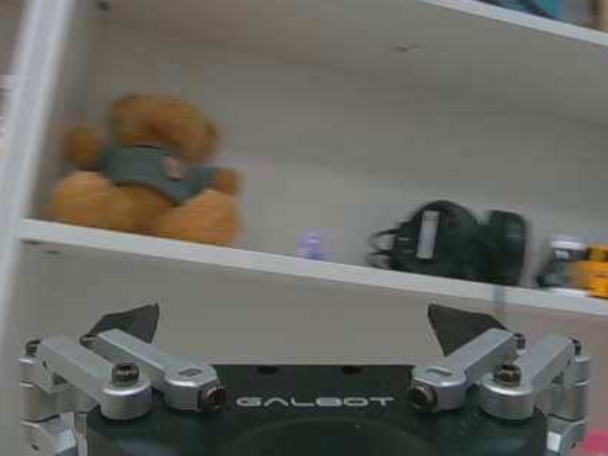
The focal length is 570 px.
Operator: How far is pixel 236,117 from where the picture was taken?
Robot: 33.1 in
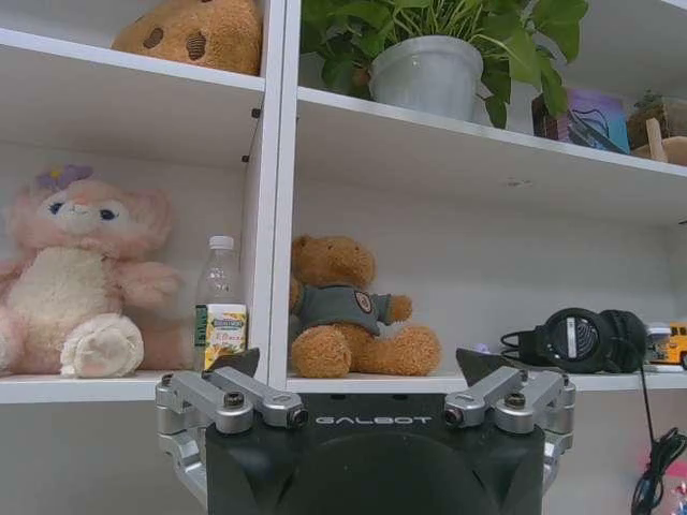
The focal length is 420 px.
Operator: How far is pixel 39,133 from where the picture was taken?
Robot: 23.0 in
